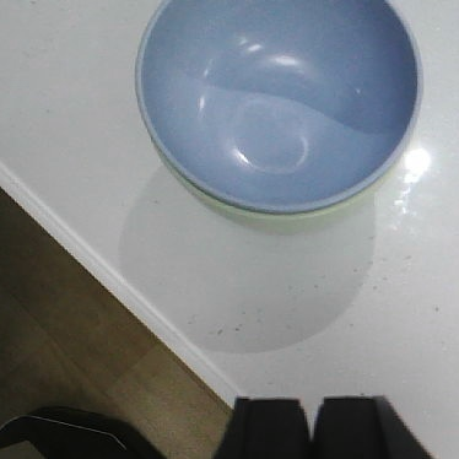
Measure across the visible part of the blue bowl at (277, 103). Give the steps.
True size ≈ 12.9 cm
Edge pixels: (140, 106), (416, 106)
Size in pixels = 416 − 140 = 276 px
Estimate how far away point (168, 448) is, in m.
1.113
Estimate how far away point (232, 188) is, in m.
0.316
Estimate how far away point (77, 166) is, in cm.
35.0
